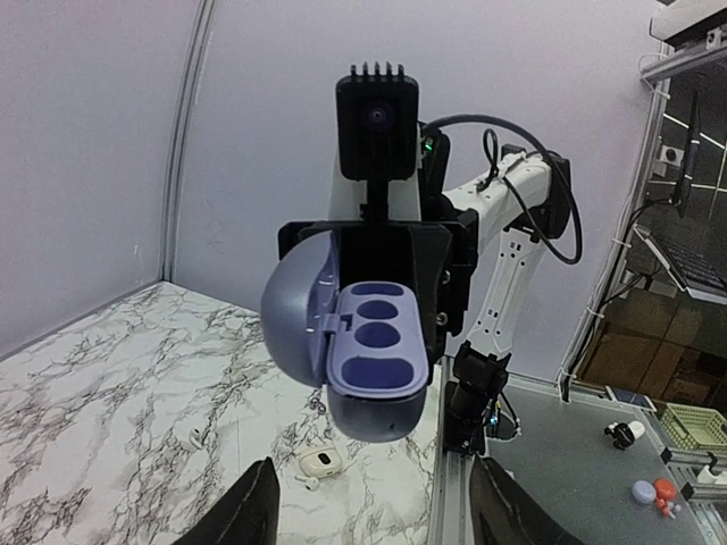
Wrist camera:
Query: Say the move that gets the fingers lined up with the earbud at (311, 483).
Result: 0.074 m left / 0.315 m down
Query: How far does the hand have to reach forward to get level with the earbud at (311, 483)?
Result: approx. 0.217 m
